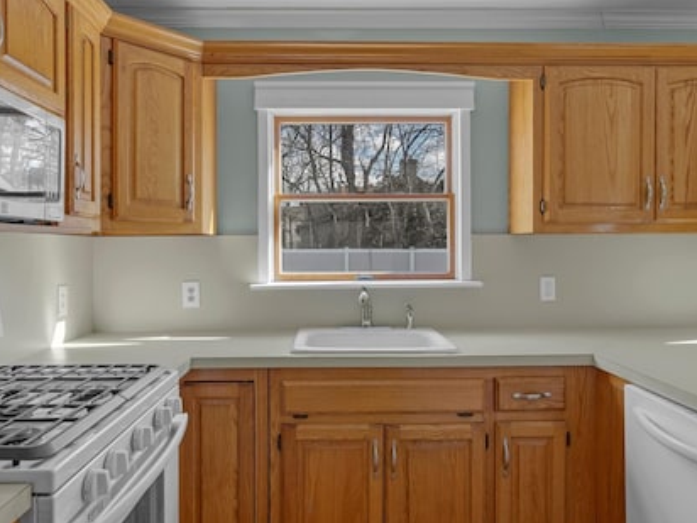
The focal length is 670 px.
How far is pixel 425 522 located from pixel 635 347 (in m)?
0.97

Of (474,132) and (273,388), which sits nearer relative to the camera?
(273,388)

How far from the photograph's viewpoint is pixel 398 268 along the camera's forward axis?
3.11 meters

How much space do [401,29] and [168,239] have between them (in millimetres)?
1398

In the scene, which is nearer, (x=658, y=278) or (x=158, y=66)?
(x=158, y=66)

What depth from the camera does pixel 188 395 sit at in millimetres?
2306

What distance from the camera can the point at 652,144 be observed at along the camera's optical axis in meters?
2.74

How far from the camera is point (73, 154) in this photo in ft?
6.75

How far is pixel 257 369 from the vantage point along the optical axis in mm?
2327

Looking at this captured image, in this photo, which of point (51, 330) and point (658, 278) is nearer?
point (51, 330)

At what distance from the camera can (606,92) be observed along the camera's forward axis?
8.99 ft

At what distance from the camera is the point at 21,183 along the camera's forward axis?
1.61 metres

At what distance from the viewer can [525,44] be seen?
8.90 feet

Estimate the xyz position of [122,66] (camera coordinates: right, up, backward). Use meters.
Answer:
(-0.81, 0.70, -2.42)

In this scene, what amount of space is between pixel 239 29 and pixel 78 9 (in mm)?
990

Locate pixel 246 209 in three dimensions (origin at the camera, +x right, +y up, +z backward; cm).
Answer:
(-46, 23, -300)

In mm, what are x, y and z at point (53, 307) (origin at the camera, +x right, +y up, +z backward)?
(-1110, -172, -2507)

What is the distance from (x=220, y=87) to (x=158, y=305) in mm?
1000

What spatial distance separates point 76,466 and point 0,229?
0.71 meters

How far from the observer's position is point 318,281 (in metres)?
3.03

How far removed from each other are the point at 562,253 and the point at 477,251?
1.25ft
